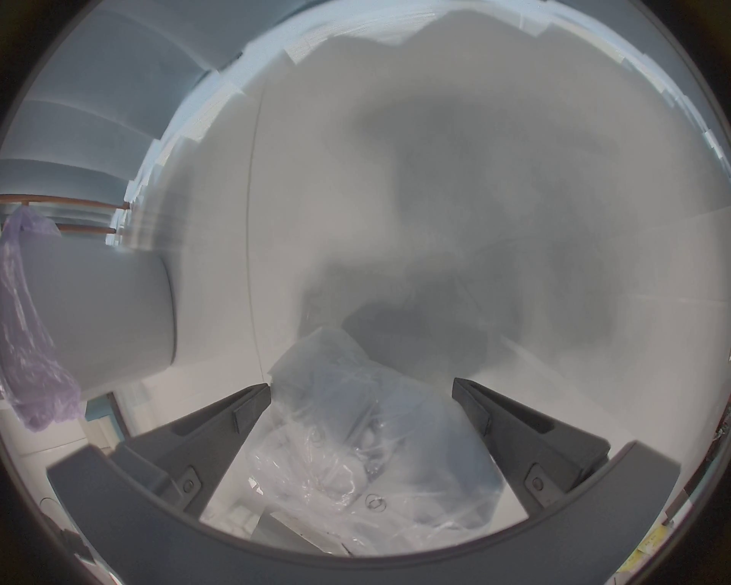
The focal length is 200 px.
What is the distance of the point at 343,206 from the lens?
4.80 inches

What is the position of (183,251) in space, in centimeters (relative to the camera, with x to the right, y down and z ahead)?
(-22.3, -5.0, 18.8)

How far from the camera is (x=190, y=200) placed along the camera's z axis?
182 mm

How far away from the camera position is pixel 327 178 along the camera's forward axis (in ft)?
0.407

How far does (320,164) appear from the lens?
12.5 cm

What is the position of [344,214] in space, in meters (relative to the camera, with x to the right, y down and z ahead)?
(-0.013, -0.051, 0.122)

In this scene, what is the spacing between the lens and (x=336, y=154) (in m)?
0.121

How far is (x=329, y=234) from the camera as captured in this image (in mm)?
126

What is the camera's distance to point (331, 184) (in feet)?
0.405

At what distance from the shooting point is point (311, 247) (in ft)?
0.427

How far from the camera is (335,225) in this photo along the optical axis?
0.124m
